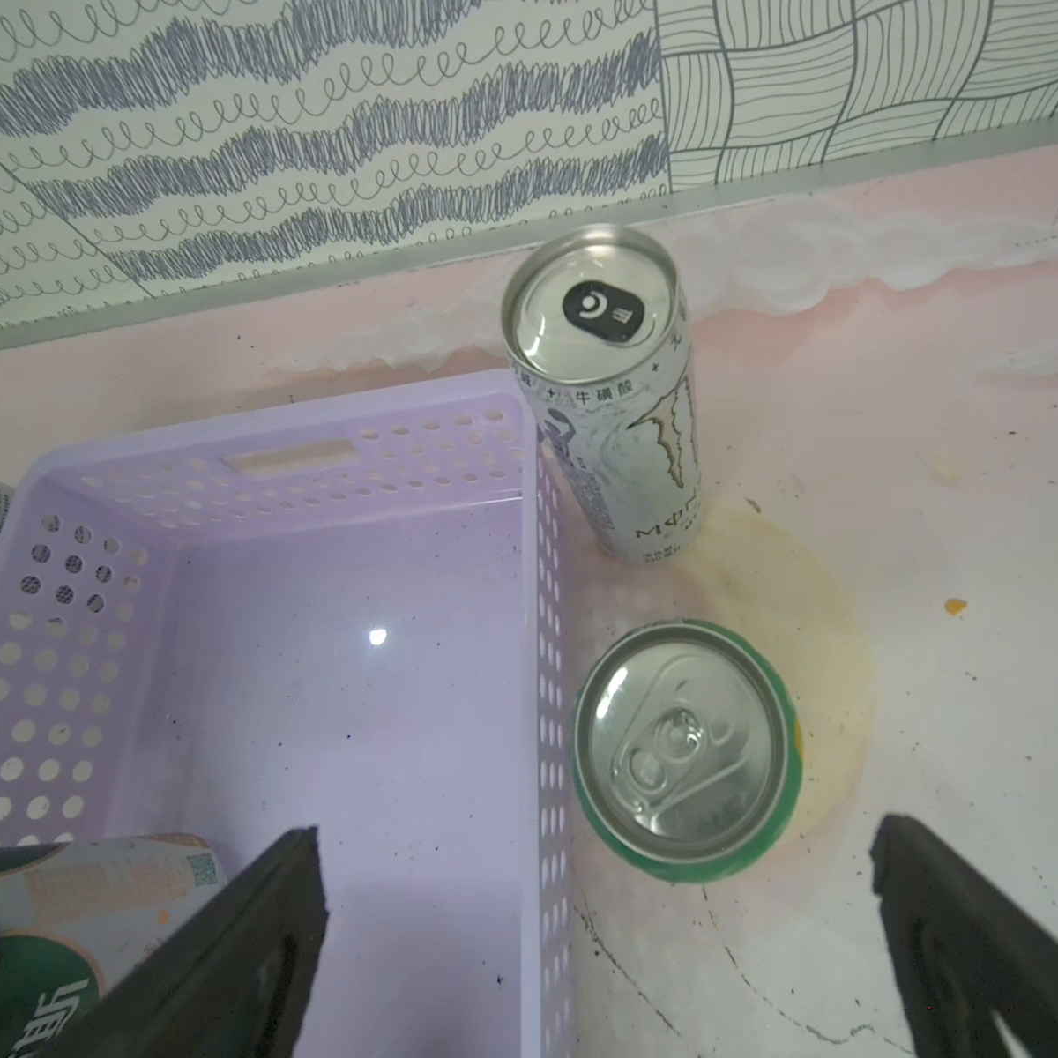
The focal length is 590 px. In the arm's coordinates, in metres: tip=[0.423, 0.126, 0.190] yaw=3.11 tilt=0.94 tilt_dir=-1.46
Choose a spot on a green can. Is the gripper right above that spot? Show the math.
Green can: pixel (687, 736)
Where the gripper would land: (640, 850)
Gap right in the image ≈ 0.012 m
Gap up in the image ≈ 0.024 m
Image right, in the arm's axes = (cos(yaw), sin(yaw)) = (cos(3.11), sin(3.11)) = (-1.000, 0.032)
Image up, in the arm's axes = (-sin(yaw), cos(yaw)) = (-0.032, -1.000)
Move = gap right · image right + gap up · image up = 0.012 · (-1.000, 0.032) + 0.024 · (-0.032, -1.000) = (-0.013, -0.024) m
New position = tip + move = (0.423, 0.126) + (-0.013, -0.024) = (0.410, 0.102) m
Distance to move = √((-0.013)² + (-0.024)²) = 0.027 m
Lined up (within 0.02 m)? 0.027 ≥ 0.02, so no
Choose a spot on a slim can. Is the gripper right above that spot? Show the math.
Slim can: pixel (593, 302)
Where the gripper would land: (640, 850)
Gap right in the image ≈ -0.006 m
Gap up in the image ≈ 0.133 m
Image right, in the arm's axes = (cos(yaw), sin(yaw)) = (cos(3.11), sin(3.11)) = (-1.000, 0.032)
Image up, in the arm's axes = (-sin(yaw), cos(yaw)) = (-0.032, -1.000)
Move = gap right · image right + gap up · image up = -0.006 · (-1.000, 0.032) + 0.133 · (-0.032, -1.000) = (0.002, -0.133) m
New position = tip + move = (0.423, 0.126) + (0.002, -0.133) = (0.425, -0.007) m
Distance to move = √(0.002² + (-0.133)²) = 0.133 m
Lined up (within 0.02 m)? 0.133 ≥ 0.02, so no
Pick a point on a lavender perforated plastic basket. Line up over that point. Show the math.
Lavender perforated plastic basket: pixel (264, 644)
Where the gripper would land: (640, 850)
Gap right in the image ≈ -0.213 m
Gap up in the image ≈ 0.086 m
Image right, in the arm's axes = (cos(yaw), sin(yaw)) = (cos(3.11), sin(3.11)) = (-1.000, 0.032)
Image up, in the arm's axes = (-sin(yaw), cos(yaw)) = (-0.032, -1.000)
Move = gap right · image right + gap up · image up = -0.213 · (-1.000, 0.032) + 0.086 · (-0.032, -1.000) = (0.210, -0.093) m
New position = tip + move = (0.423, 0.126) + (0.210, -0.093) = (0.633, 0.033) m
Distance to move = √(0.210² + (-0.093)²) = 0.230 m
Already lined up (within 0.02 m)? 0.230 ≥ 0.02, so no
